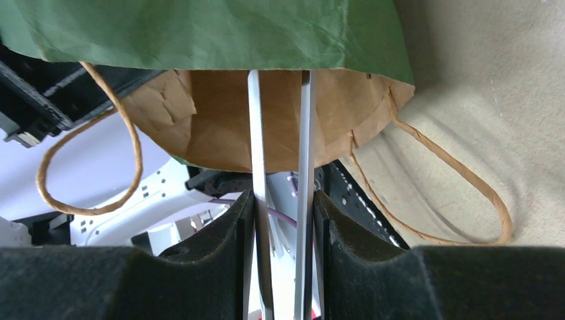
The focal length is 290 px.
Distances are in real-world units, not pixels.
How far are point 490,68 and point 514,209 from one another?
0.214 ft

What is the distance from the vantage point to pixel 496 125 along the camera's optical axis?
126 millimetres

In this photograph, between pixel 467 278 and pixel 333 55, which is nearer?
pixel 467 278

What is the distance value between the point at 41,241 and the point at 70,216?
44mm

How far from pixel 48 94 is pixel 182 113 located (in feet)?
0.240

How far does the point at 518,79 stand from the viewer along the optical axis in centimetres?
11.1

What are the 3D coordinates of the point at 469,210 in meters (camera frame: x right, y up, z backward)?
(0.101, -0.026, -0.158)

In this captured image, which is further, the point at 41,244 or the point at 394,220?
the point at 41,244

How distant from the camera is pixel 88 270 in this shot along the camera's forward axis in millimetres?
32

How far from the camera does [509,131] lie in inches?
4.79

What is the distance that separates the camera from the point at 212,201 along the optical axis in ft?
1.279

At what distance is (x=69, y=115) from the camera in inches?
6.64

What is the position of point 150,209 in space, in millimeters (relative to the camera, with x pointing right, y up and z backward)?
(-179, -58, -373)

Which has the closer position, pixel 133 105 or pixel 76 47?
pixel 76 47

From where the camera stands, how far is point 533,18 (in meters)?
0.101

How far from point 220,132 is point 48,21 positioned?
0.492 feet

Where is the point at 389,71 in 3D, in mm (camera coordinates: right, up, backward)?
(39, 35, -109)

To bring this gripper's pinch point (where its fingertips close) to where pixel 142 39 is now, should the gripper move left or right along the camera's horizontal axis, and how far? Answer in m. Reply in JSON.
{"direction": "left", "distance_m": 0.044}

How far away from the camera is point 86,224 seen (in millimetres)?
388

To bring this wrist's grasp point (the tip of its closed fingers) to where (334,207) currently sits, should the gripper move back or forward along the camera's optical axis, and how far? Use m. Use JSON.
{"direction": "back", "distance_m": 0.034}

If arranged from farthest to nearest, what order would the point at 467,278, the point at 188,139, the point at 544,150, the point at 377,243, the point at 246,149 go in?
1. the point at 246,149
2. the point at 188,139
3. the point at 544,150
4. the point at 377,243
5. the point at 467,278

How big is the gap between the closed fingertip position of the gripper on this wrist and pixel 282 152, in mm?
107

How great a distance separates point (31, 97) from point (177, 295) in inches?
6.99

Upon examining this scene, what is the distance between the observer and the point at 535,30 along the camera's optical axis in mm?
101

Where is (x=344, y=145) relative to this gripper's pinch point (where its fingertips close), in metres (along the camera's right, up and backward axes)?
(0.046, 0.030, -0.078)

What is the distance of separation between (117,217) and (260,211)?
34.0 centimetres

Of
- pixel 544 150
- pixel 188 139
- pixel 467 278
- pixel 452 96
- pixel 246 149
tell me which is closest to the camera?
pixel 467 278
